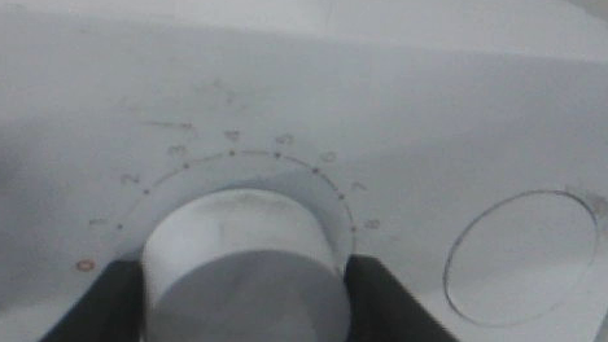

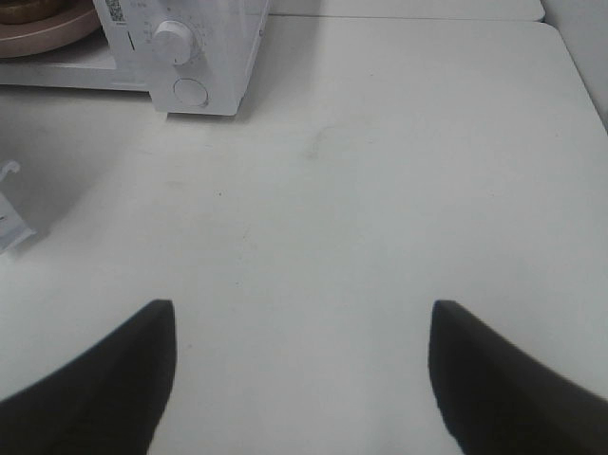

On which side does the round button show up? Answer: left
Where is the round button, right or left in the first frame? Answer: right
